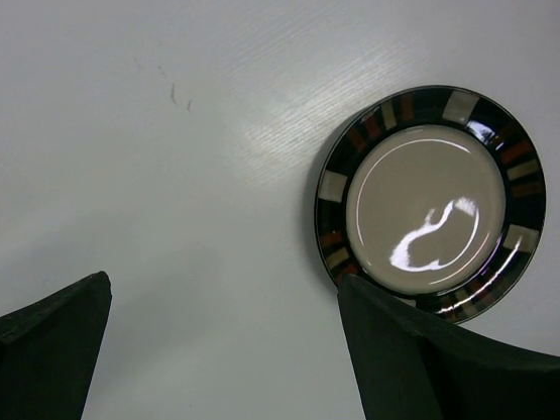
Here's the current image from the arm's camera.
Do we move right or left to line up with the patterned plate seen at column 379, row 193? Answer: Right
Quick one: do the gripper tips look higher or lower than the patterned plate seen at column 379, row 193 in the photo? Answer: Lower
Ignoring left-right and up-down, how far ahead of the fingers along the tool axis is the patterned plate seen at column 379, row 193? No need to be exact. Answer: Approximately 18 cm
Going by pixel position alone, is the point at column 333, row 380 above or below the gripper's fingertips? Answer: Below
